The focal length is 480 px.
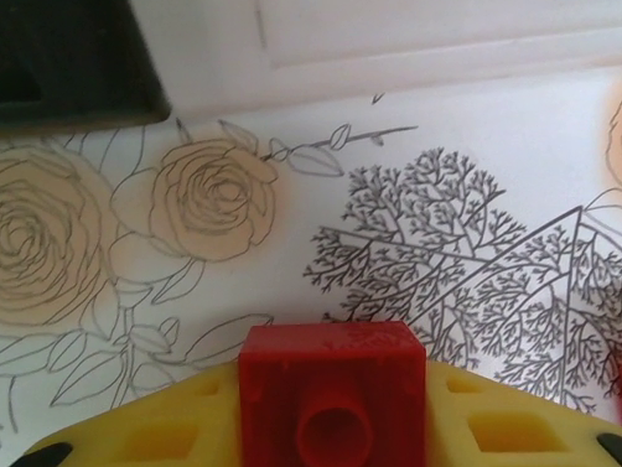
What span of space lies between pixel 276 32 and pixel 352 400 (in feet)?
0.188

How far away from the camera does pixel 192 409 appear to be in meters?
0.075

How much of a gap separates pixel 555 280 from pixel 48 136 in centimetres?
11.4

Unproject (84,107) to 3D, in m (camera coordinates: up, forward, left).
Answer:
(0.019, 0.072, 0.034)

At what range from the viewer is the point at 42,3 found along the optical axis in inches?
2.43

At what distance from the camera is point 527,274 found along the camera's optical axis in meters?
0.105

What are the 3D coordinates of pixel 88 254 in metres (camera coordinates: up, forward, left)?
(-0.004, 0.104, 0.047)

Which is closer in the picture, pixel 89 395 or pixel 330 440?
pixel 330 440

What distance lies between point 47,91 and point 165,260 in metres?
0.044

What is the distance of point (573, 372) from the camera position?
10.6cm

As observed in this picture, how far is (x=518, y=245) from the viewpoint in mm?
104

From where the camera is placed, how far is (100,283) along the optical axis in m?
0.104

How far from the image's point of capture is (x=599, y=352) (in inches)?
4.17

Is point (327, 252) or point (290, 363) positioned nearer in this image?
point (290, 363)

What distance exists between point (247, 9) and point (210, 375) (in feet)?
0.199

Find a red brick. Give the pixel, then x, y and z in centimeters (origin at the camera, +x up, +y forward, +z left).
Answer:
(332, 437), at (-3.4, 8.2, -0.4)

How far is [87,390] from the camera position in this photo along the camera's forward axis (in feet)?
0.347
